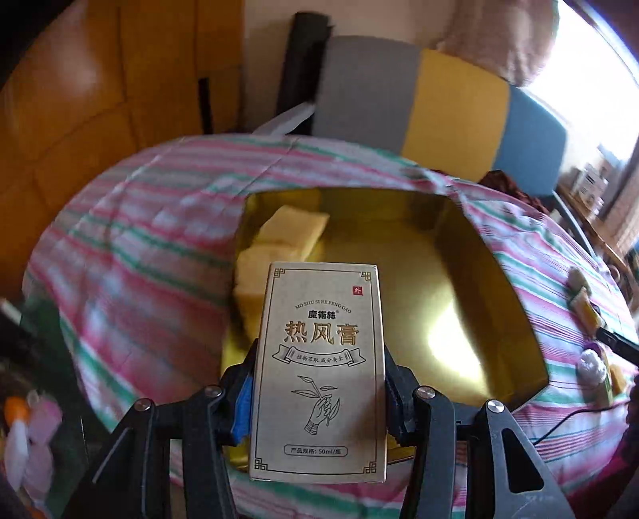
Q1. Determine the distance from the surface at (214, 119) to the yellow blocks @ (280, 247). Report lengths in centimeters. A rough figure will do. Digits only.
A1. 106

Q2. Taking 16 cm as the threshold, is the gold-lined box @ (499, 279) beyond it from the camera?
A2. yes

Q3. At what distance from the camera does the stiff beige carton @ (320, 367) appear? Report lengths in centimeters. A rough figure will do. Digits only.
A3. 9

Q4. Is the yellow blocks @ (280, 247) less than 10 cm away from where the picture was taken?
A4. no

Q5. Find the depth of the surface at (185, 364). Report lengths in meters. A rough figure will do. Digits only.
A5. 0.19

